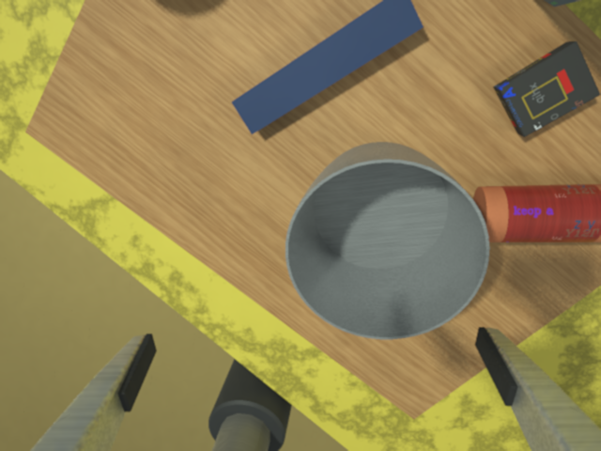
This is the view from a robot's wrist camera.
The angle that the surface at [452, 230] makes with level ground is 83°.
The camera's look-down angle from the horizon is 66°.
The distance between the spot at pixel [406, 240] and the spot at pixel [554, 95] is 15.5 cm.
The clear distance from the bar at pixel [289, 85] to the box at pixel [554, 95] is 7.1 cm.
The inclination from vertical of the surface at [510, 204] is 49°.
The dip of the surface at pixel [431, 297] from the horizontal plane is 86°.
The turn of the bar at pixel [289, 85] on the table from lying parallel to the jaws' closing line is 30°.
